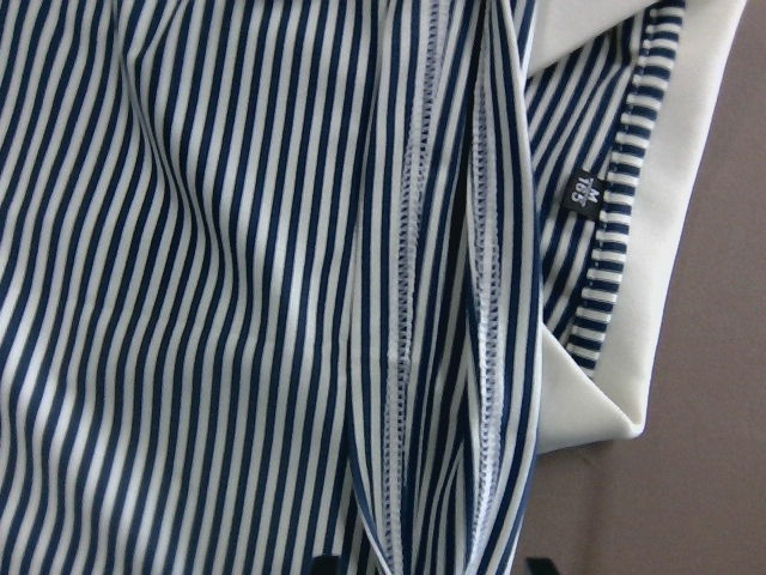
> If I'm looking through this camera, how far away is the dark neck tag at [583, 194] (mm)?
Approximately 187 millimetres
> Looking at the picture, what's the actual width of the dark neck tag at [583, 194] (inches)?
Approximately 0.6 inches
